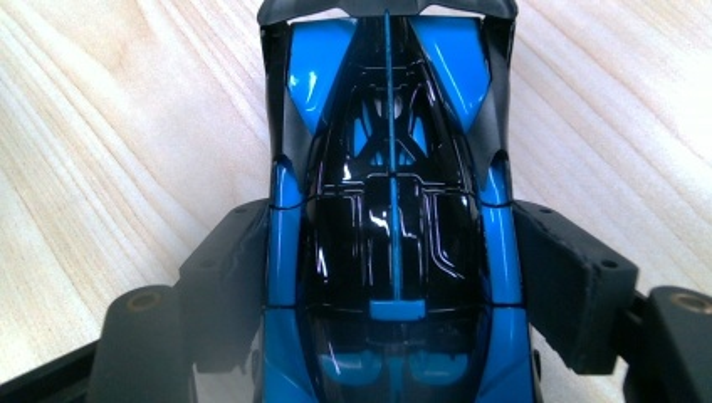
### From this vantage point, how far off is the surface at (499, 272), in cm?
about 8 centimetres

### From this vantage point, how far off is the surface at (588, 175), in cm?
about 12 centimetres

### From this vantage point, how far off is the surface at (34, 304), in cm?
about 11 centimetres

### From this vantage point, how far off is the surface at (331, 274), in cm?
about 7 centimetres

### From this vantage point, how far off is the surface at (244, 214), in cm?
about 8 centimetres

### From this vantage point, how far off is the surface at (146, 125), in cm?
about 13 centimetres

